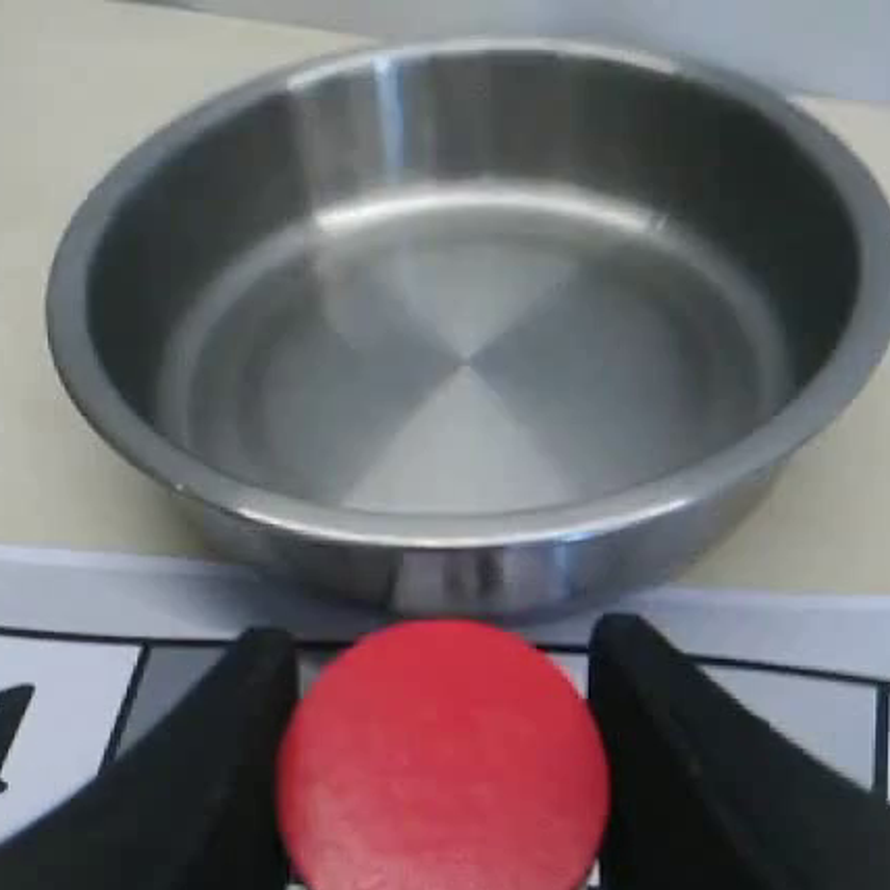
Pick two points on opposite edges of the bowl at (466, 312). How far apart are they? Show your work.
Actual size ≈ 16.6 cm
Edge pixels: (45, 316), (887, 343)
Size in the image = sqrt((887 - 45)^2 + (343 - 316)^2) = 842 px
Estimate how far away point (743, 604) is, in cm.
20.4
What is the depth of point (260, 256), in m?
0.284
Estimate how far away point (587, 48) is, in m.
0.276
